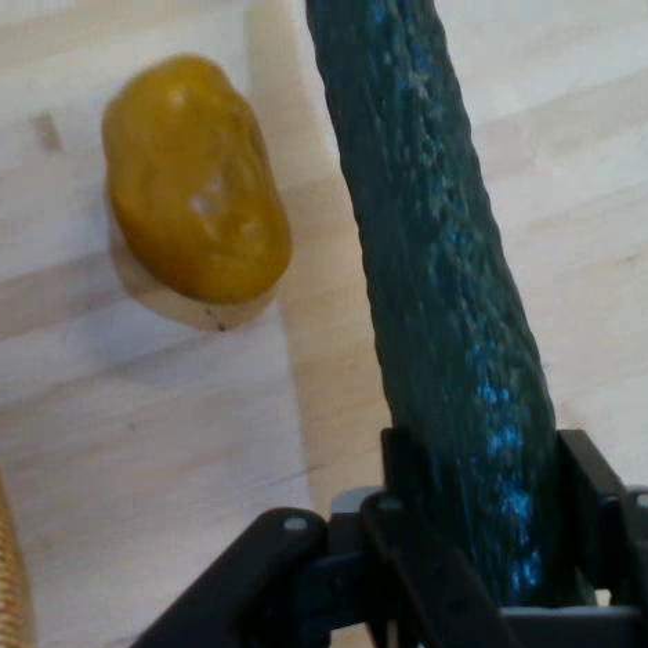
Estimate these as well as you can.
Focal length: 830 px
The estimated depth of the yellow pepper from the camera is 11.1 inches.
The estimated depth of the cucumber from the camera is 6.7 inches.
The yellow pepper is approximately 2.2 inches in width.
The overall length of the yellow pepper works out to 3.5 inches.
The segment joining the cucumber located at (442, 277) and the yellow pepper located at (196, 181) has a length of 5.4 inches.
